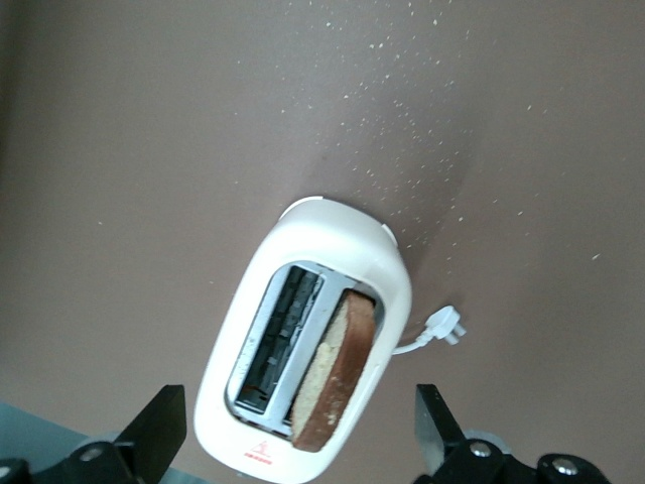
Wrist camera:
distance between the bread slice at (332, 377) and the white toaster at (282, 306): 8.2 centimeters
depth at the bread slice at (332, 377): 23.2 centimeters
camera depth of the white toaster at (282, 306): 29.7 centimeters
